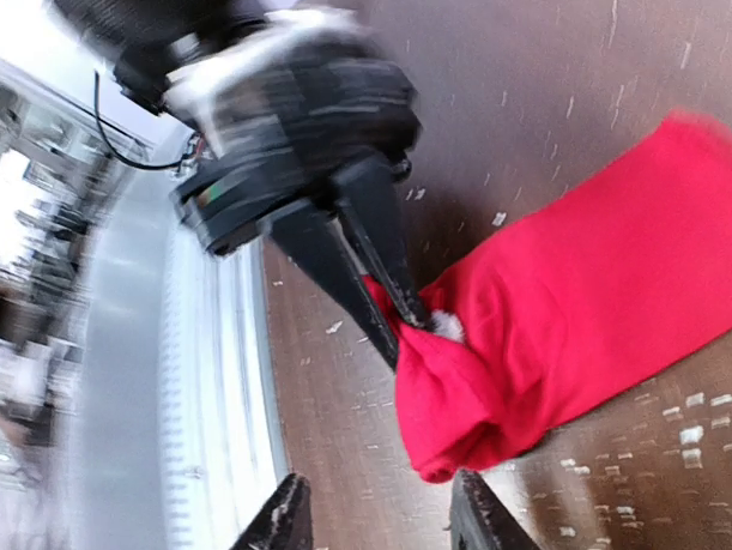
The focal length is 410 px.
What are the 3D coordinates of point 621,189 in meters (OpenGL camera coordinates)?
(0.104, 0.035, -0.142)

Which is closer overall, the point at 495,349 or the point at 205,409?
the point at 495,349

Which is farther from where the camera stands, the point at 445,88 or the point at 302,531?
the point at 445,88

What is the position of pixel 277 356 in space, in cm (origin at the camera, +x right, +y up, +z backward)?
(-5.4, -4.9, -24.1)

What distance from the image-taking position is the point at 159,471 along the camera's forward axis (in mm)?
285

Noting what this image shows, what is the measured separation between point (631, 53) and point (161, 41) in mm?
220

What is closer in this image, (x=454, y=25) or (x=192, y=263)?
(x=454, y=25)

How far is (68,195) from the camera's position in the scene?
1348mm

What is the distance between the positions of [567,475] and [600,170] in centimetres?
12.5

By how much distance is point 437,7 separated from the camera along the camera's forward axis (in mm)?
274

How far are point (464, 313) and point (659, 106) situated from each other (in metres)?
0.13

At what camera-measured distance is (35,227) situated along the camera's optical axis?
1.26m

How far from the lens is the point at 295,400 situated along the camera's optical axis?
0.22 m

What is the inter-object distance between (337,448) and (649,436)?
14.1 centimetres

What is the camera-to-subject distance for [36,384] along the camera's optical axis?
66.2cm

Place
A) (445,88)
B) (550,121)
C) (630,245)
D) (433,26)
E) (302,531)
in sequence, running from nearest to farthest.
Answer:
(302,531), (630,245), (550,121), (445,88), (433,26)

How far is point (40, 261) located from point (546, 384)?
1.74 metres

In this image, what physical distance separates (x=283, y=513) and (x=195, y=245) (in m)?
0.34

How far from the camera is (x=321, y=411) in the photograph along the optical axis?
20.4cm

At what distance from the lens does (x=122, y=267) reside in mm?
539

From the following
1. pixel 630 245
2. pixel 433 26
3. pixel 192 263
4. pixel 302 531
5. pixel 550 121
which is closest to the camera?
pixel 302 531

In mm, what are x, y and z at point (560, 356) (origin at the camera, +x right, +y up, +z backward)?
(70, -30, -134)

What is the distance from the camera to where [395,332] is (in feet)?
0.50
